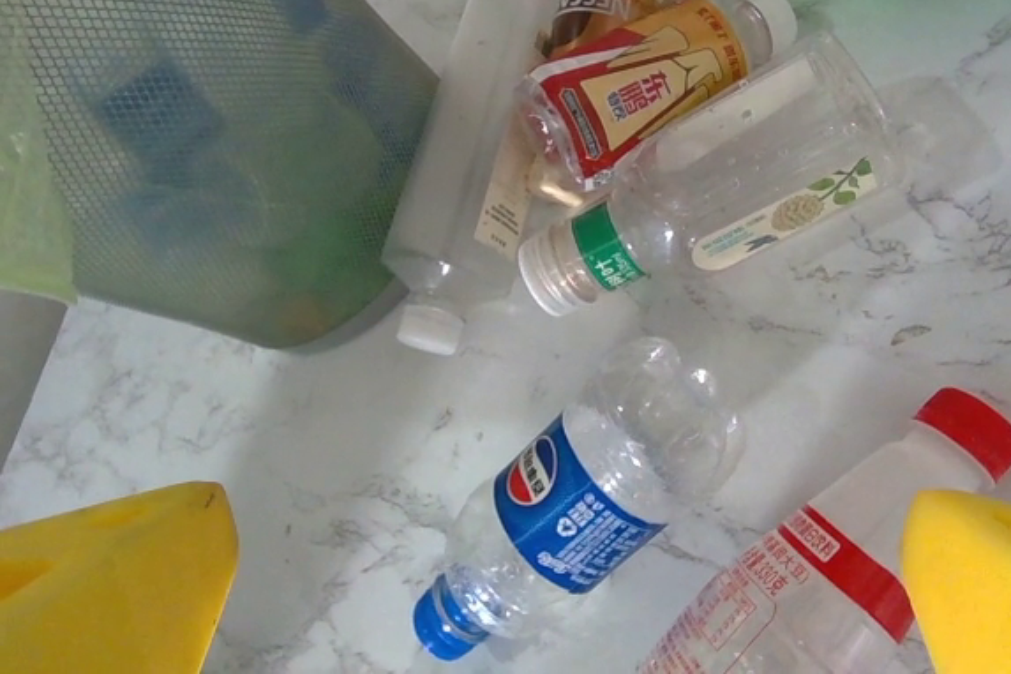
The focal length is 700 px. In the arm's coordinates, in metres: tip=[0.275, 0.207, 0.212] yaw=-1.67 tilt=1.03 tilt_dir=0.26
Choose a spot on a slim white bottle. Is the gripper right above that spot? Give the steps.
Slim white bottle: at (468, 164)
Spot straight below the gripper: (820, 584)
Offset right in the picture ≈ -0.140 m
Offset up in the picture ≈ 0.195 m
Picture right, in the arm's axes = (cos(yaw), sin(yaw)) = (cos(-1.67), sin(-1.67)) = (-0.099, -0.995)
Picture up, in the arm's axes = (-sin(yaw), cos(yaw)) = (0.995, -0.099)
Move = offset right · picture right + offset up · picture up = -0.140 · (-0.099, -0.995) + 0.195 · (0.995, -0.099) = (0.208, 0.120) m
Goal = tip + move = (0.275, 0.207) + (0.208, 0.120) = (0.483, 0.327) m
Length of the move = √(0.208² + 0.120²) = 0.240 m
Lined up (within 0.02 m)? 0.240 ≥ 0.02, so no
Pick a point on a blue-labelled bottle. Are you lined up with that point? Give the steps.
Blue-labelled bottle: at (583, 505)
Spot straight below the gripper: (820, 584)
Offset right in the picture ≈ -0.075 m
Offset up in the picture ≈ 0.027 m
Picture right, in the arm's axes = (cos(yaw), sin(yaw)) = (cos(-1.67), sin(-1.67)) = (-0.099, -0.995)
Picture up, in the arm's axes = (-sin(yaw), cos(yaw)) = (0.995, -0.099)
Move = offset right · picture right + offset up · picture up = -0.075 · (-0.099, -0.995) + 0.027 · (0.995, -0.099) = (0.034, 0.072) m
Goal = tip + move = (0.275, 0.207) + (0.034, 0.072) = (0.309, 0.279) m
Length of the move = √(0.034² + 0.072²) = 0.080 m
Lined up (within 0.02 m)? 0.080 ≥ 0.02, so no
